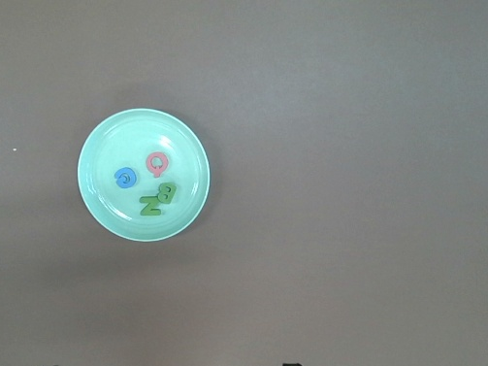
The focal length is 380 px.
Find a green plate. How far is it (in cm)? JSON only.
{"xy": [143, 167], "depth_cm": 58.2}
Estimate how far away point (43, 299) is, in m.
0.647
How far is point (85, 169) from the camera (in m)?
0.569
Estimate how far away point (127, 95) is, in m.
0.558
